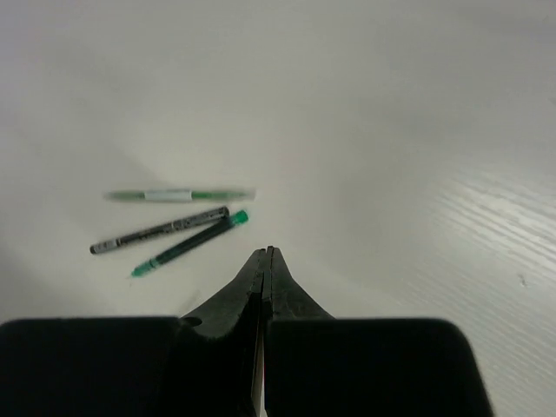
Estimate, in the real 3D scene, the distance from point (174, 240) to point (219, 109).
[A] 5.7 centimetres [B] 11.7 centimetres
[B]
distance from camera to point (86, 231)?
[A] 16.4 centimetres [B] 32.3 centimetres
[B]
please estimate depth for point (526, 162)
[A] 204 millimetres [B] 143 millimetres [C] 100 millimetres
[A]
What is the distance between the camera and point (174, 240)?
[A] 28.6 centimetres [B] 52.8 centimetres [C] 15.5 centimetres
[A]
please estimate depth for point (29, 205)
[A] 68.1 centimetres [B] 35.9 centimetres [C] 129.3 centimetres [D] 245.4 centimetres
[B]
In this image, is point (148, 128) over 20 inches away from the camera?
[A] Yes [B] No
[B]
